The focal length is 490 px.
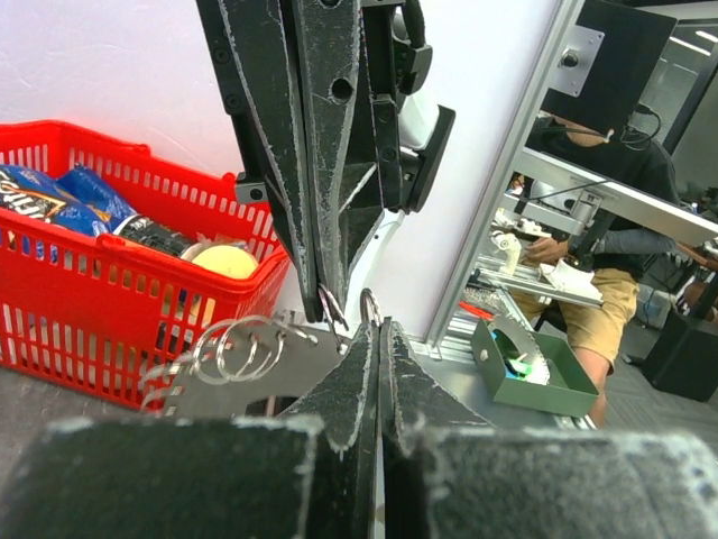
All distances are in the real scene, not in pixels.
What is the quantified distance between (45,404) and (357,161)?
57.6 cm

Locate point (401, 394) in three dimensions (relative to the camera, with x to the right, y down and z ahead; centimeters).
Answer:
(0.8, 2.3, 9.0)

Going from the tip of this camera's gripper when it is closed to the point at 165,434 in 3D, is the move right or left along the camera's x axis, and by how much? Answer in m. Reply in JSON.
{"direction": "left", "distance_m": 0.020}

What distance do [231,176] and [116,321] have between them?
0.311 m

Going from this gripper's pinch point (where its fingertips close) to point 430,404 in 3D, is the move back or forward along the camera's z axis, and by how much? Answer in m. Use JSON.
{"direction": "back", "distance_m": 0.064}

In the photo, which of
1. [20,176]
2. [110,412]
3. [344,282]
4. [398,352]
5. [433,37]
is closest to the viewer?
[398,352]

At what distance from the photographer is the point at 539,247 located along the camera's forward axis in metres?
1.450

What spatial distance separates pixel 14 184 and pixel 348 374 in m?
0.723

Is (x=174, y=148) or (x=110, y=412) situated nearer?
(x=110, y=412)

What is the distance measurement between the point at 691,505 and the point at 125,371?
0.645 m

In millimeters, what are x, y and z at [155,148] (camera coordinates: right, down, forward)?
(-331, -197, 808)

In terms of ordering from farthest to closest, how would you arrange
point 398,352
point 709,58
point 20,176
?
point 709,58
point 20,176
point 398,352

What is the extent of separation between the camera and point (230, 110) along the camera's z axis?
204 mm

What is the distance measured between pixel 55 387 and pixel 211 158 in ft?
1.336

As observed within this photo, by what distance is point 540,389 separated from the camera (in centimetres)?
83.4

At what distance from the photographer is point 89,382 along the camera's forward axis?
612 mm

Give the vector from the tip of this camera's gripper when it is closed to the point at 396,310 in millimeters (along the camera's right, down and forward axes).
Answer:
(67, 61, 793)

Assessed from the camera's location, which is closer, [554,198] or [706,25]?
[554,198]

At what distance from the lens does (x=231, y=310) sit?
51.7 cm

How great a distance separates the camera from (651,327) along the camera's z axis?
147.56 inches

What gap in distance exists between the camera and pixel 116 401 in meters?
0.618

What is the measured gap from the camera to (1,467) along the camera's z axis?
51.3cm

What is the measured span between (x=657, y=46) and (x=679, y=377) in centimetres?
270.0

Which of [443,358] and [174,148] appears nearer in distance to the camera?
[174,148]

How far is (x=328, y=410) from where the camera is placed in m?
0.083

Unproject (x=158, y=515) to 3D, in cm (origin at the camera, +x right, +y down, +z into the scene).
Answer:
(-1.2, 1.5, 3.0)

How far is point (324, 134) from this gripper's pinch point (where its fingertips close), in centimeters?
7.4
